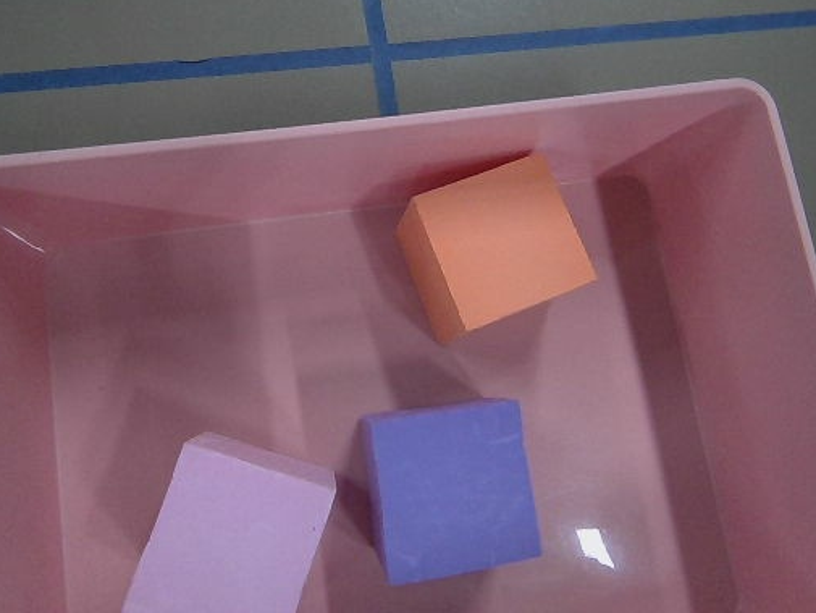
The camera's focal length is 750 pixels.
The camera depth at the orange block @ column 493, row 248 is 0.320 m.
A straight line from the purple block @ column 450, row 482 to the orange block @ column 493, row 248 would be 0.097 m long.
The width of the purple block @ column 450, row 482 is 0.063 m.
The purple block @ column 450, row 482 lies at roughly 0.297 m from the camera.
